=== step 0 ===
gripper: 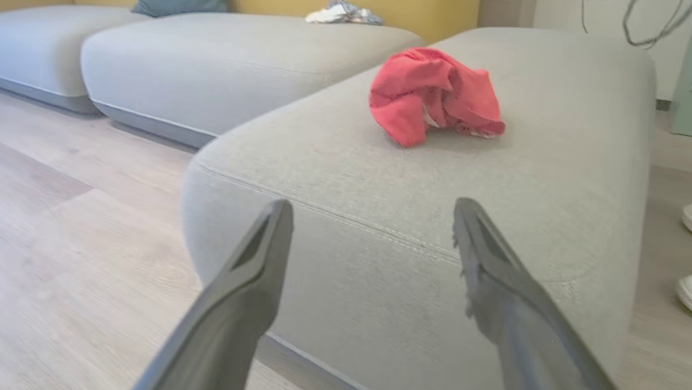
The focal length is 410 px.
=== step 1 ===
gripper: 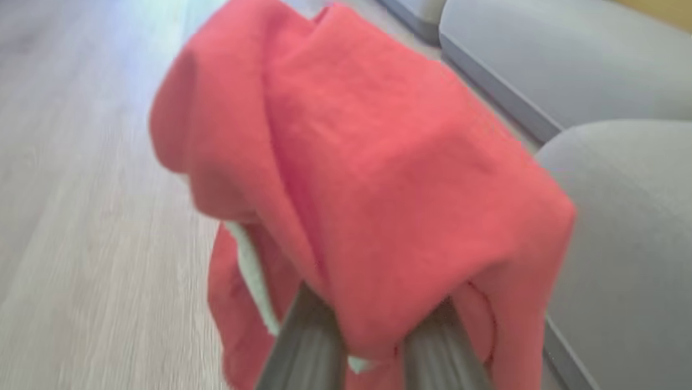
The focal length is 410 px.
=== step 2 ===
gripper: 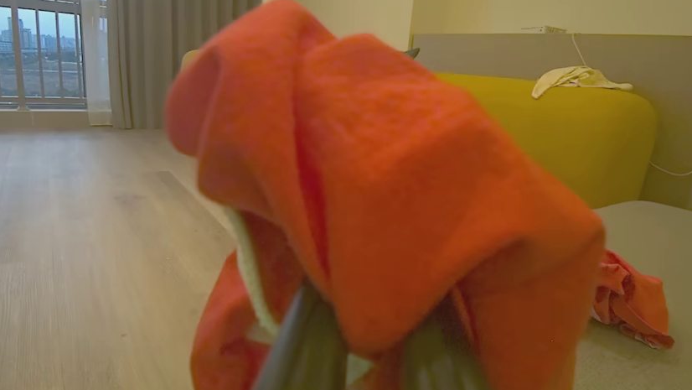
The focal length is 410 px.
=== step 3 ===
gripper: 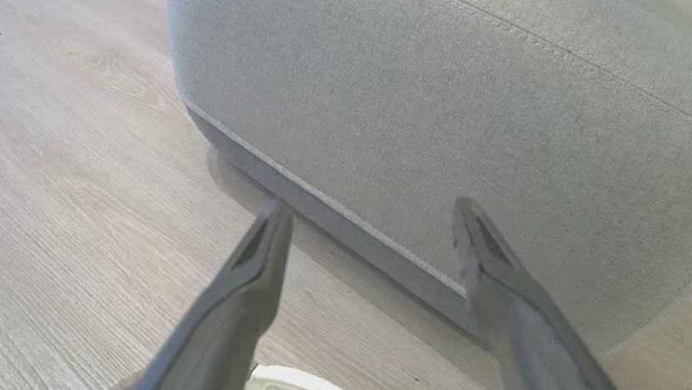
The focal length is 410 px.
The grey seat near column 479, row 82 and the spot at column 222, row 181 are 40.2 centimetres apart.
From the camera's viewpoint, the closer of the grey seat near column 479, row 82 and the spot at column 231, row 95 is the grey seat near column 479, row 82.
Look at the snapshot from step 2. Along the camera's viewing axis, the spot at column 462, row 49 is 191.1 centimetres out.
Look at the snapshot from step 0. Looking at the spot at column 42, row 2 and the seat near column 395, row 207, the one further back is the spot at column 42, row 2.
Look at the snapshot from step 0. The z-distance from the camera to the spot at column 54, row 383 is 69.0 centimetres.
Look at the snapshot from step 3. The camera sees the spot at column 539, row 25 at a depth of 25.4 centimetres.
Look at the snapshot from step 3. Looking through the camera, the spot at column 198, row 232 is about 51.1 centimetres away.
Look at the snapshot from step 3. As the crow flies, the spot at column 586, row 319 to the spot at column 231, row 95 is 37.9 centimetres.
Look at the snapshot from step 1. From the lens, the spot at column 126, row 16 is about 157.3 centimetres away.
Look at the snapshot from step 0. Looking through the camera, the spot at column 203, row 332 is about 7.6 centimetres away.
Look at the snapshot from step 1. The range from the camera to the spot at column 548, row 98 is 108.8 centimetres.
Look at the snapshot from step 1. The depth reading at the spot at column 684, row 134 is 49.2 centimetres.
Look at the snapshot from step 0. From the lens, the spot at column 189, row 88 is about 119.2 centimetres away.
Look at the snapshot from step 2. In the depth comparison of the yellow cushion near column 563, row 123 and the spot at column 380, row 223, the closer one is the spot at column 380, row 223.
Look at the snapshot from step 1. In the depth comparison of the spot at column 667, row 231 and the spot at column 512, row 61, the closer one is the spot at column 667, row 231.
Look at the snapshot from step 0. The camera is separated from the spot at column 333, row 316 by 46.6 centimetres.
